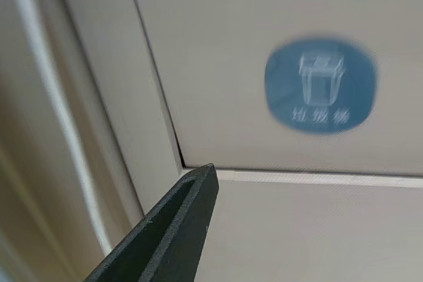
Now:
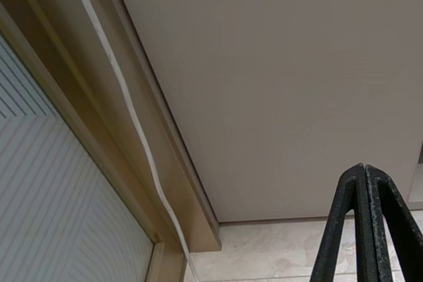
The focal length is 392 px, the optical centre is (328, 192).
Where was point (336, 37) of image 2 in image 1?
[360, 255]
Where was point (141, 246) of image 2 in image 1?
out of view
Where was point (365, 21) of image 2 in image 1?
[392, 244]
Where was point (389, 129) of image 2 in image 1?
out of view
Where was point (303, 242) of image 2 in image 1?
out of view
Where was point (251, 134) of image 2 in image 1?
out of view
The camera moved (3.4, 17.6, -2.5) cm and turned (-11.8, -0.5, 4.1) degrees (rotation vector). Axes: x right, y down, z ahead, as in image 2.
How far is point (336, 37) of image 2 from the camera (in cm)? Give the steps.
Same point in image 1: (360, 255)
Lens distortion: small
Without the rotation = (360, 255) rotated by (11.8, 0.5, -4.1) degrees = (365, 171)
Disparity in y = 171 - 37 = 134 px
Pixels from centre = 171 - 192 = -21 px
Depth = (focal length * move down - pixels from centre * move ahead) / disparity = (392 * 17.6 - (-21) * (-2.5)) / 134 = (6899.2 - 52.5) / 134 = 6846.7 / 134 = 51.1 cm
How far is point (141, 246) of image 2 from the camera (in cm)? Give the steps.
Same point in image 1: out of view, so can't triangulate
Depth ~ 63.9 cm
